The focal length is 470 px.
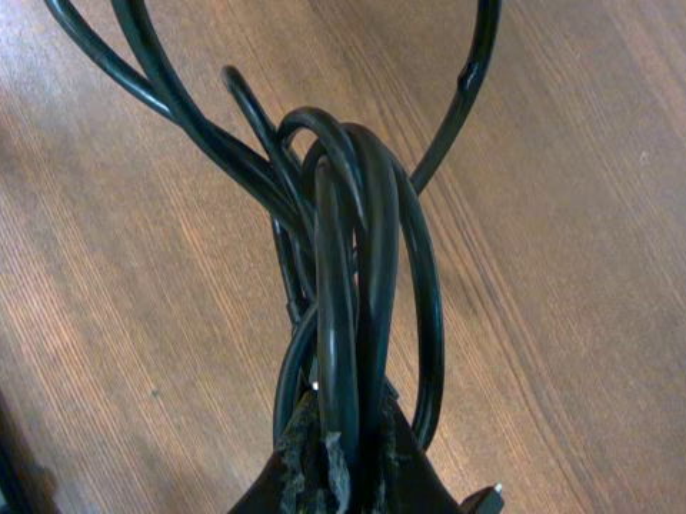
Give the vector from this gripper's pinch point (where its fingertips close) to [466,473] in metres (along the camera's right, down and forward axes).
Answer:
(0.089, 0.127, 0.247)

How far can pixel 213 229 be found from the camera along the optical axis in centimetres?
33.9

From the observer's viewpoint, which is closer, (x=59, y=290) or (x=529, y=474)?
(x=59, y=290)

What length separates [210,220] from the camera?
340 mm

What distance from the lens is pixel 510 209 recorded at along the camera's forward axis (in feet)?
1.26

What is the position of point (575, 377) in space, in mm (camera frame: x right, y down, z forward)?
(190, 99, 370)

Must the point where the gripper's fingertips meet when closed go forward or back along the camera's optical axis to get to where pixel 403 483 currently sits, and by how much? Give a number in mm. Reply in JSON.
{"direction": "back", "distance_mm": 35}

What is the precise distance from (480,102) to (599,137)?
4.71 inches

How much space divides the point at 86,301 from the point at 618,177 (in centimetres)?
44.5

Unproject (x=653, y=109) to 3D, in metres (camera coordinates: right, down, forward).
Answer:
(0.300, -0.143, 0.432)

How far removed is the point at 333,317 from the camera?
3.05 inches

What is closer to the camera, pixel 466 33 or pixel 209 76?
pixel 209 76

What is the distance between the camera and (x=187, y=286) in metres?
0.33

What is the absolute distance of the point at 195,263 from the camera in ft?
1.09

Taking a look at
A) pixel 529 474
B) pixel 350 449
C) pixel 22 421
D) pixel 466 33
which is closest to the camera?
pixel 350 449

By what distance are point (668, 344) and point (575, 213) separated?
5.54 inches

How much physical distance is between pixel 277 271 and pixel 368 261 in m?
0.26

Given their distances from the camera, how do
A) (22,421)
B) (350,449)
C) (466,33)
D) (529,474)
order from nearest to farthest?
(350,449), (22,421), (529,474), (466,33)

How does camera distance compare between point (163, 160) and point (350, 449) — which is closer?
point (350, 449)

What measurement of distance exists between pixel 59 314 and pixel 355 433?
305 millimetres

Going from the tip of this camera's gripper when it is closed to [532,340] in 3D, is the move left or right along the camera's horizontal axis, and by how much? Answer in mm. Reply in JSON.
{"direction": "right", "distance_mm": 150}

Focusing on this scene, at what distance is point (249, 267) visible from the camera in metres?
0.34

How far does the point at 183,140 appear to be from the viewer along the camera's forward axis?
34.6cm

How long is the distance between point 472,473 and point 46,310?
0.32 meters

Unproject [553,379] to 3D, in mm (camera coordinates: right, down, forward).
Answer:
(170, 99, 366)

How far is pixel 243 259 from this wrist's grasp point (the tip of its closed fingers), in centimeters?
25.8

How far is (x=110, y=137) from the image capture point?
33.7 centimetres
